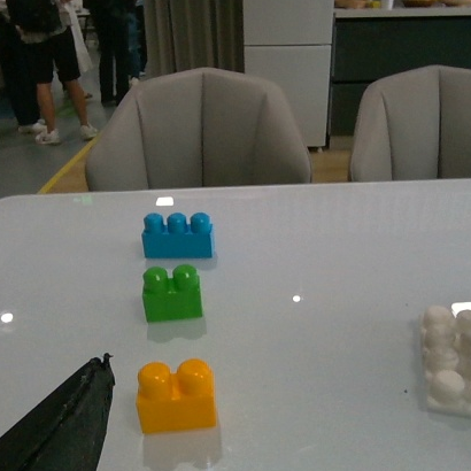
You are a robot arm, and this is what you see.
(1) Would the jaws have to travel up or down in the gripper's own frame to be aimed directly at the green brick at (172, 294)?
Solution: For pointing at the green brick at (172, 294), the required vertical shift in gripper coordinates is down.
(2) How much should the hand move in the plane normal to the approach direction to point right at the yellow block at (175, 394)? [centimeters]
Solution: The in-plane displacement from the gripper axis to the yellow block at (175, 394) amounts to 6.4 centimeters to the left and 21.4 centimeters down.
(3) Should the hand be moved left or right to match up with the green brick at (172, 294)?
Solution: Left, I think.
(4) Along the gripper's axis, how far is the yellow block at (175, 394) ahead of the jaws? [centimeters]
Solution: 18.6 centimeters from the fingertips.
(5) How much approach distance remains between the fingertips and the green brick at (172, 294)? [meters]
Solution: 0.336 meters or so.
